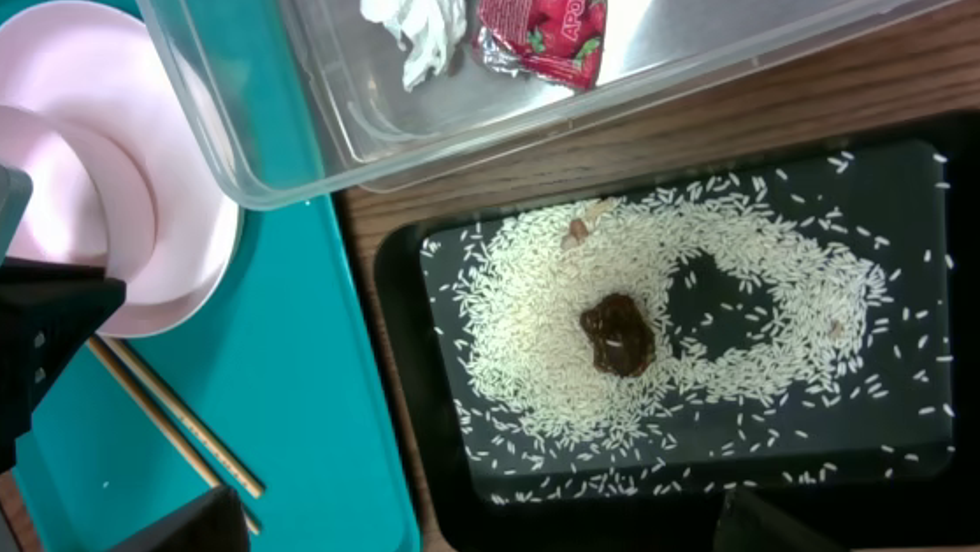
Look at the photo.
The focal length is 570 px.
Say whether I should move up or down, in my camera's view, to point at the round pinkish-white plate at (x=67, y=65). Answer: To point straight at the round pinkish-white plate at (x=67, y=65), the robot's hand shifts in its camera picture up.
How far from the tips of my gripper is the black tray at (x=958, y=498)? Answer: The separation between the fingertips and the black tray measures 298 mm.
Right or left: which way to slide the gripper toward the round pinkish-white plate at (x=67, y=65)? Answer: Horizontally, the round pinkish-white plate at (x=67, y=65) is offset from the gripper to the left.
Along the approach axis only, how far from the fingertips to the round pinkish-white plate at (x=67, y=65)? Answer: Along the tool axis, the round pinkish-white plate at (x=67, y=65) sits beyond the tool tip by 278 mm.
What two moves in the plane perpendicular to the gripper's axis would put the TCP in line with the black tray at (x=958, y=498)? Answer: In the gripper frame, pointing the fingers straight at the black tray at (x=958, y=498) calls for a shift of 231 mm to the right and 125 mm down.
